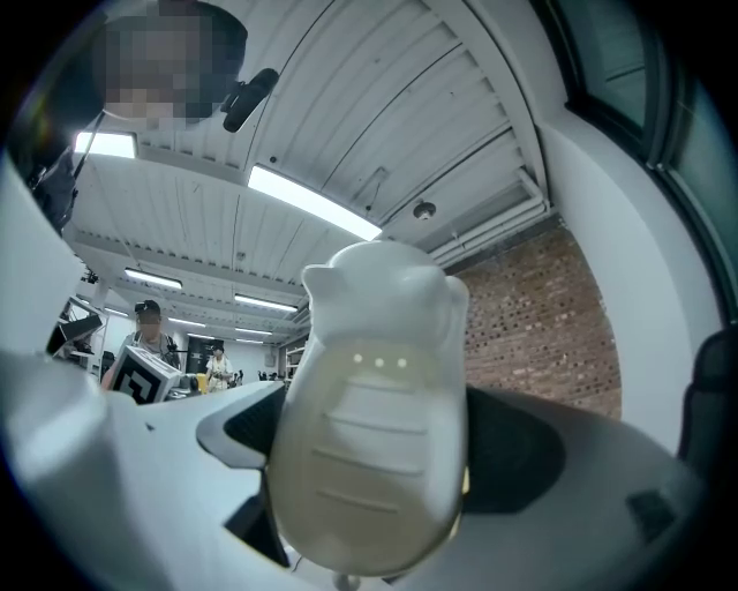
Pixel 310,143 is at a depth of 1.03 m.
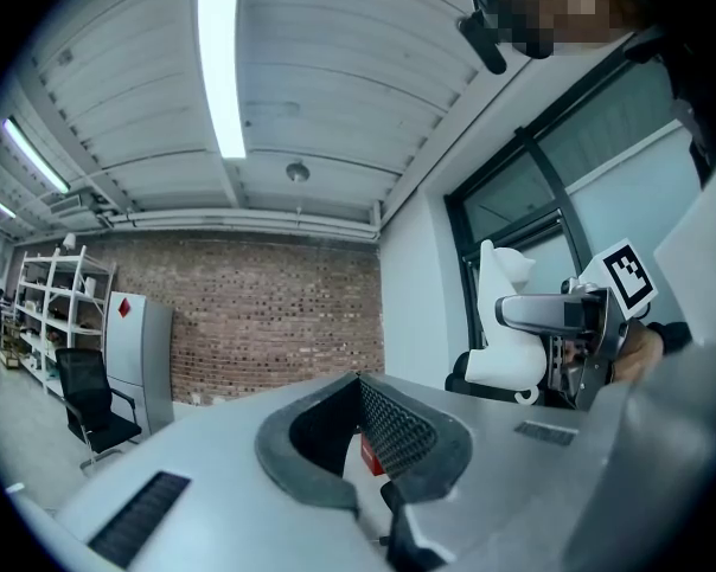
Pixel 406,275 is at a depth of 1.82 m.
